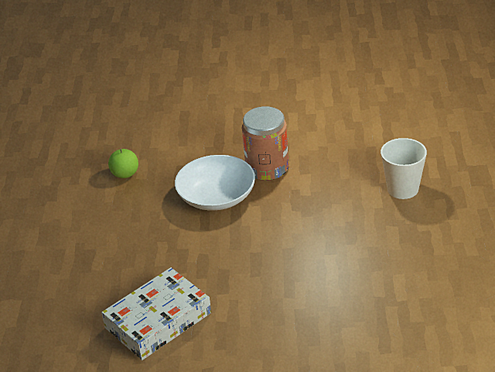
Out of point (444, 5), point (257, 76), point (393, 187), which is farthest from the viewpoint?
point (444, 5)

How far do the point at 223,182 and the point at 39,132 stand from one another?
0.464 meters

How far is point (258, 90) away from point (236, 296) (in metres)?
0.653

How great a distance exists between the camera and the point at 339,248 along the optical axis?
1997 mm

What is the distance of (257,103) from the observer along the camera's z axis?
2382 millimetres

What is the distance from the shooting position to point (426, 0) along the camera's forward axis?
2676 mm

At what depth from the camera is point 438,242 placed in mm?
1989

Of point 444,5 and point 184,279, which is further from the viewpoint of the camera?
point 444,5

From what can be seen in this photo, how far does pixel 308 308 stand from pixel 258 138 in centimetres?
38.6

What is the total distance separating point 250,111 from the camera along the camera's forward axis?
2.137m

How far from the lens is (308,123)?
90.93 inches

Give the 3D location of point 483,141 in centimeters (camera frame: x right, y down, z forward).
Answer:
(48.9, -9.2, 221.5)

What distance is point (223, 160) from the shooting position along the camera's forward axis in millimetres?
2179

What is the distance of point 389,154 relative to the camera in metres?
2.097

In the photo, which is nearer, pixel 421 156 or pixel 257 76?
pixel 421 156

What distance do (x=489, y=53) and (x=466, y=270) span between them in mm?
728

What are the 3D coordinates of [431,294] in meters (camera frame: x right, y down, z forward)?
(0.324, 0.191, 1.887)
